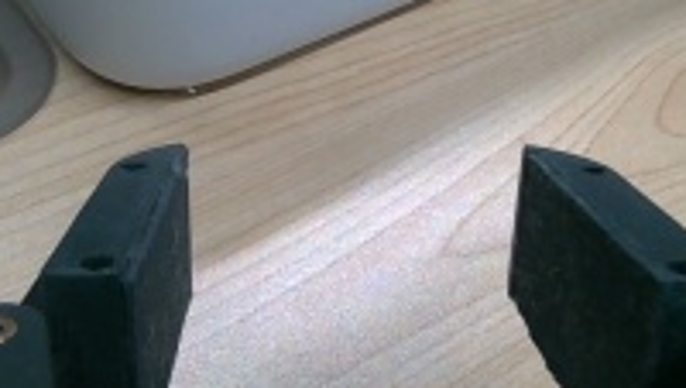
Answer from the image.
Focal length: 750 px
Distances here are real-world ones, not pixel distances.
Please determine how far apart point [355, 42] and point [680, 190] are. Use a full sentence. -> The distance from point [355, 42] to point [680, 190] is 3.5 inches.
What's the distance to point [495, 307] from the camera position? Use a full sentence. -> Point [495, 307] lies at roughly 6.1 inches from the camera.
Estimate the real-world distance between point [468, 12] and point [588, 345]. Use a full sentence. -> A string stretched from point [468, 12] to point [588, 345] would measure 6.0 inches.
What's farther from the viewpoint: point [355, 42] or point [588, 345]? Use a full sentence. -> Checking point [355, 42] against point [588, 345], the farther from the camera turns out to be point [355, 42].
